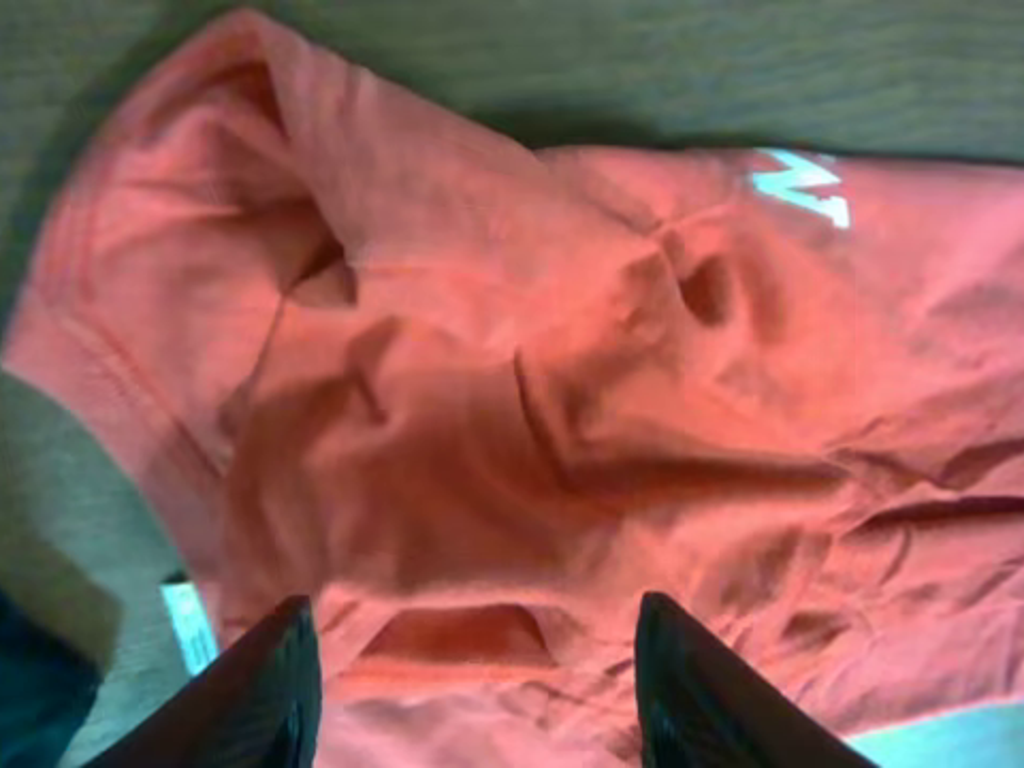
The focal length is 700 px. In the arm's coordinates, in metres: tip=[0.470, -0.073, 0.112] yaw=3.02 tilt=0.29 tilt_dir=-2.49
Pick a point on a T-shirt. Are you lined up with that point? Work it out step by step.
T-shirt: at (491, 382)
Where the gripper would land: (401, 415)
Gap right in the picture ≈ 0.026 m
Gap up in the picture ≈ 0.006 m
Picture right, in the arm's axes = (cos(yaw), sin(yaw)) = (cos(3.02), sin(3.02)) = (-0.993, 0.121)
Picture up, in the arm's axes = (-sin(yaw), cos(yaw)) = (-0.121, -0.993)
Move = gap right × picture right + gap up × picture up = 0.026 × (-0.993, 0.121) + 0.006 × (-0.121, -0.993) = (-0.027, -0.003) m
Target = tip + move = (0.470, -0.073) + (-0.027, -0.003) = (0.443, -0.076) m
Length of the move = √((-0.027)² + (-0.003)²) = 0.027 m
Lined up (within 0.02 m)? 0.027 ≥ 0.02, so no
